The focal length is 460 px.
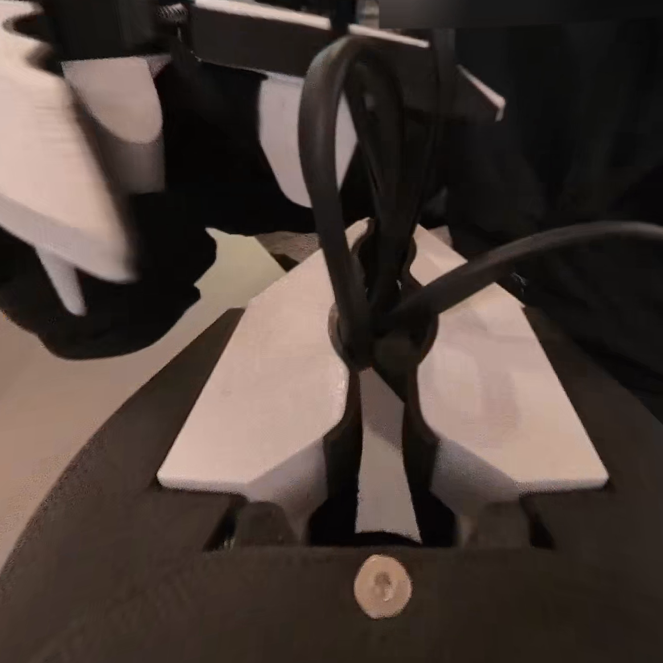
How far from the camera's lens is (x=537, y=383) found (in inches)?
3.01

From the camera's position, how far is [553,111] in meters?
0.28

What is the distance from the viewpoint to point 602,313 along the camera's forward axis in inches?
11.65

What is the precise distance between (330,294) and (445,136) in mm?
315

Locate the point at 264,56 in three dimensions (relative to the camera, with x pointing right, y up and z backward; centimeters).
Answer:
(-1.9, 8.2, -12.9)

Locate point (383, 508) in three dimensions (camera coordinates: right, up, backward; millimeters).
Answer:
(41, -123, -346)

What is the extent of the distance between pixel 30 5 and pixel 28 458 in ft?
1.09

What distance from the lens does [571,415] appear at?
0.07 metres

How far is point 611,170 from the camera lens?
10.52 inches

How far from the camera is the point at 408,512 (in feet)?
1.13

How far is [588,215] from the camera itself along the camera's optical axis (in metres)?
0.28

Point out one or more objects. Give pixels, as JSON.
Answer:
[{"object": "bundled black cable", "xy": [374, 195]}]

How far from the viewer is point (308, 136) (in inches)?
2.72

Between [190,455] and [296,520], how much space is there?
20mm
